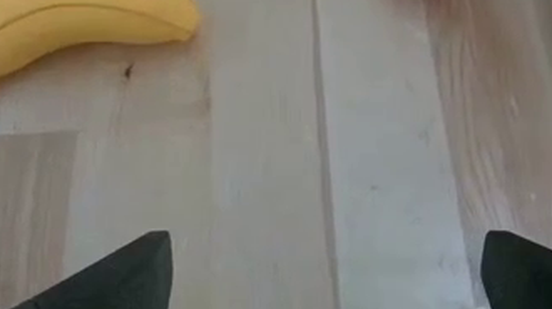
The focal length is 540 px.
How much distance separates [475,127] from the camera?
0.201 metres

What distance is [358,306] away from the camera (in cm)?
17.8

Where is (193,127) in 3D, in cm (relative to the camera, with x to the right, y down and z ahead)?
(-3.1, -1.0, 20.7)

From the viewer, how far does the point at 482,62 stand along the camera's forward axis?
0.694 feet

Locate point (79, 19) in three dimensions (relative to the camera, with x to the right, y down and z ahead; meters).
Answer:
(-0.073, -0.050, 0.201)

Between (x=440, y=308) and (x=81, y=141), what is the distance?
0.468 ft

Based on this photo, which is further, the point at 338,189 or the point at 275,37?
the point at 275,37

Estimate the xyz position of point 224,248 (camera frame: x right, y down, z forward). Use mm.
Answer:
(-18, 32, 188)

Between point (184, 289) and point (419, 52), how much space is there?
0.126 m

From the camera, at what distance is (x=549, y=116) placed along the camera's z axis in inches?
7.90

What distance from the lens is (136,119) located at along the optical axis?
21.0cm

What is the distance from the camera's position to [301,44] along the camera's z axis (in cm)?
21.9

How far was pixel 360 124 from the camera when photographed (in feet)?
0.668

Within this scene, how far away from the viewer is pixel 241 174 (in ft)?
0.652

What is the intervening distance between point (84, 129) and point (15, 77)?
0.131 ft

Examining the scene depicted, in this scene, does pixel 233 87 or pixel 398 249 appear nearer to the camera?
pixel 398 249

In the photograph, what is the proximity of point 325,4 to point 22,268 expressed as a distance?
15.4 cm

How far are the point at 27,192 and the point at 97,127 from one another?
1.37 inches

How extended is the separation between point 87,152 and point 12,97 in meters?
0.042

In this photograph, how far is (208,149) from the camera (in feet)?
0.667

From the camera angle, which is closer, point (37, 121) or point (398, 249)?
point (398, 249)
